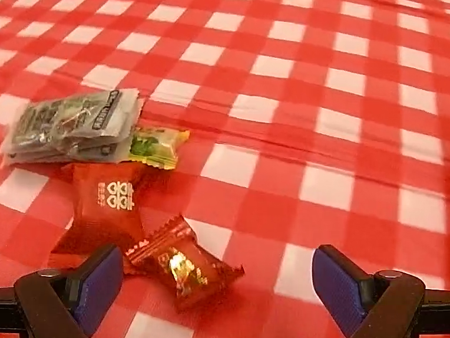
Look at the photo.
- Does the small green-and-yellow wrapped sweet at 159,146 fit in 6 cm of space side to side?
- yes
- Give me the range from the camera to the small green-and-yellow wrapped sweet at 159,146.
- It's about 23.6 cm away.
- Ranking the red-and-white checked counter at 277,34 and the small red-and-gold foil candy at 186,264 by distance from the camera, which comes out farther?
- The red-and-white checked counter is the farther one.
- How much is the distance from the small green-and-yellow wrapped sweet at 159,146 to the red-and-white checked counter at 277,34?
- roughly 17.0 cm
